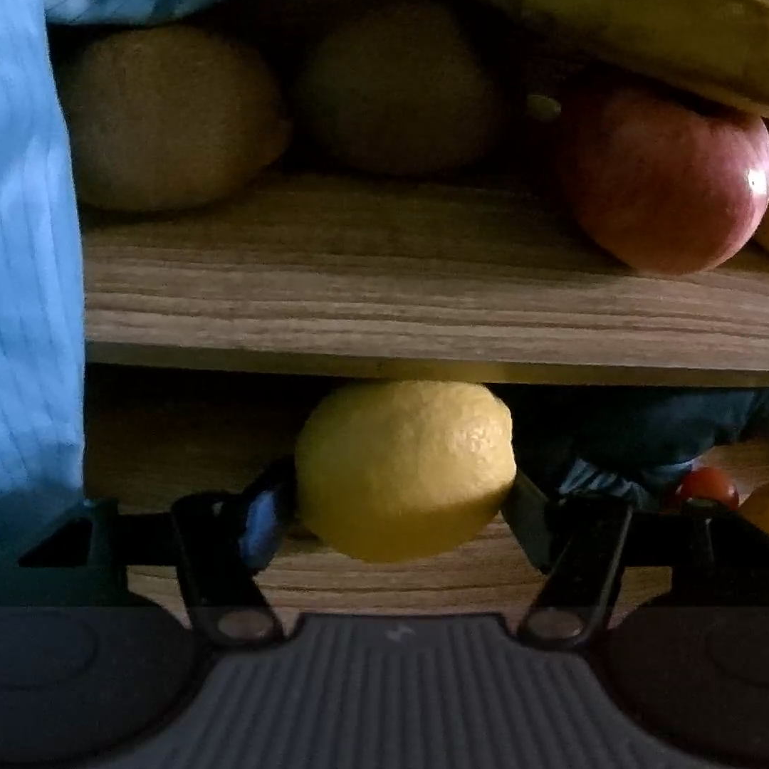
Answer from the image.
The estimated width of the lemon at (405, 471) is 5.4 cm.
